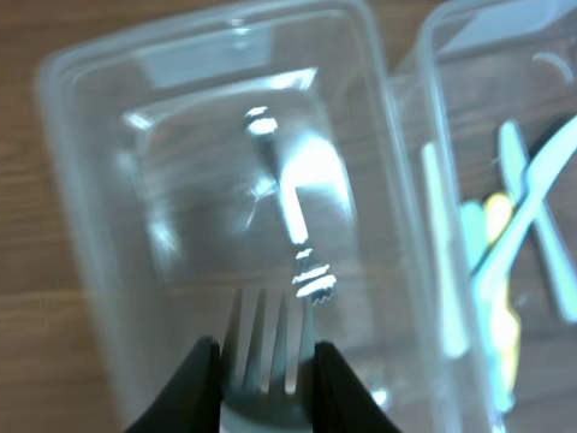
Where along the depth axis is the spot at pixel (x=386, y=270), counting from the camera? 12.9in.
Find the depth of the spot at pixel (x=113, y=266). 12.2in.
The spot at pixel (x=343, y=129) is less than 20in from camera, true? Yes or no? Yes.
